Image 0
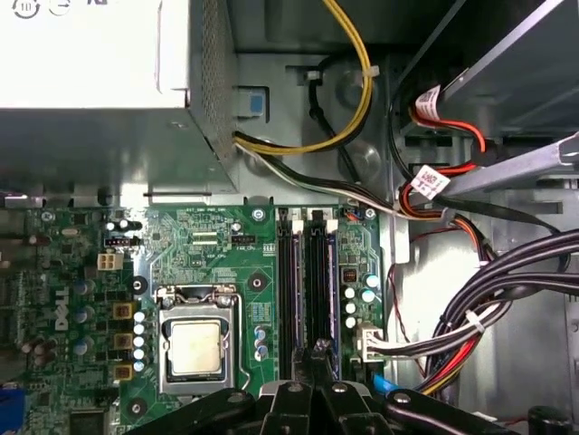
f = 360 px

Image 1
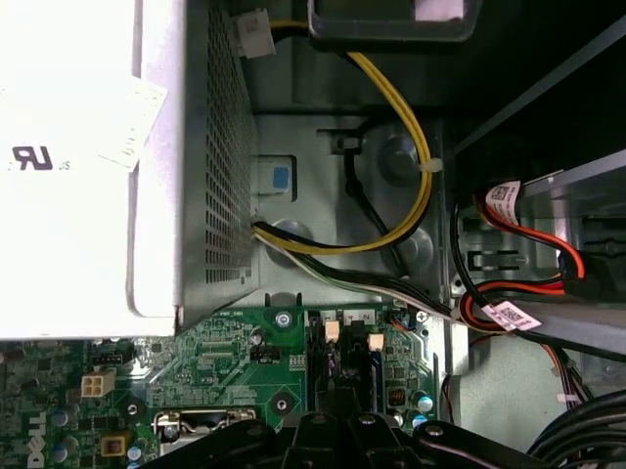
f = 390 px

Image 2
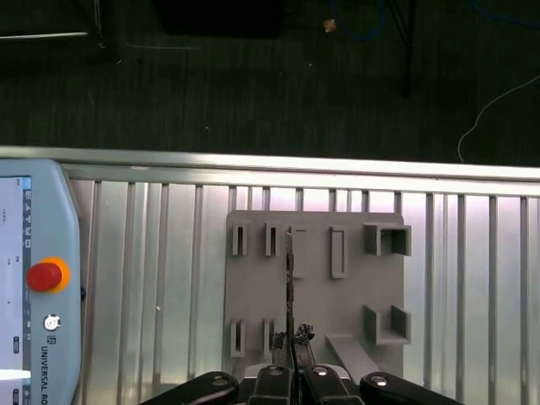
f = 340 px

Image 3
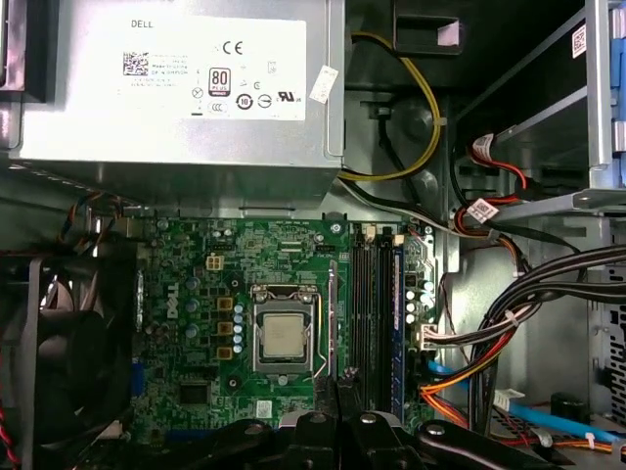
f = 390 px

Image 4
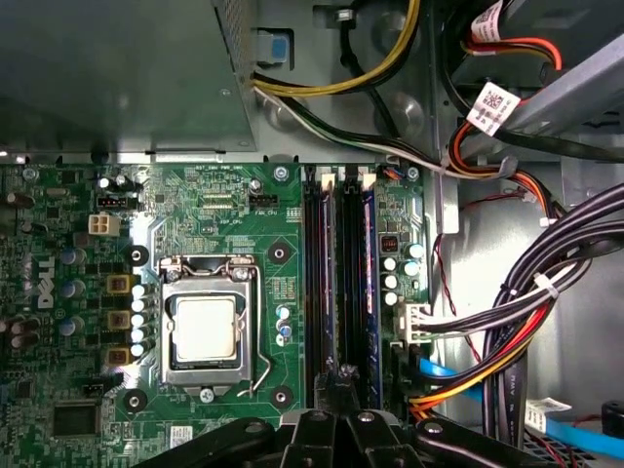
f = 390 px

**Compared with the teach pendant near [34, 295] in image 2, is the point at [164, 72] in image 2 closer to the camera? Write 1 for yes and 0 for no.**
0

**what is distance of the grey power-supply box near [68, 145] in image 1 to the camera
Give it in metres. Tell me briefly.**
Depth: 0.062 m.

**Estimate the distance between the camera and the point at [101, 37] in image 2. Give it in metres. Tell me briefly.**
Somewhere near 1.092 m.

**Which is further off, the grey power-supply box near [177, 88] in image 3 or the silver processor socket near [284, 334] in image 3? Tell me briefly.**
The silver processor socket is the farther one.

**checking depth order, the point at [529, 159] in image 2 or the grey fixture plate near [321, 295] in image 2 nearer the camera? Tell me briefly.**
The grey fixture plate near [321, 295] in image 2, I think.

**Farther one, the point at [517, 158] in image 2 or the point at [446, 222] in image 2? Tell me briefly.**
Probably the point at [517, 158] in image 2.

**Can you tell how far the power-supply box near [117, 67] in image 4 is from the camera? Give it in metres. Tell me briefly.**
Maybe 0.126 m.

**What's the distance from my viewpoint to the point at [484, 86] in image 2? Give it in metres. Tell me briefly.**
1.237 m or so.

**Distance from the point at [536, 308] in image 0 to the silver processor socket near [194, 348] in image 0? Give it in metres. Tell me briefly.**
About 0.242 m apart.

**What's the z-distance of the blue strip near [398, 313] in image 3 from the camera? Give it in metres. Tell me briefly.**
Depth: 0.282 m.

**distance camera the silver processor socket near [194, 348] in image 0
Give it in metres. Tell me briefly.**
The depth is 0.218 m.

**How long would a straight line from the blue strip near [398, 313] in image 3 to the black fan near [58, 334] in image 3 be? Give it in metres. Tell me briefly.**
It's about 0.209 m.

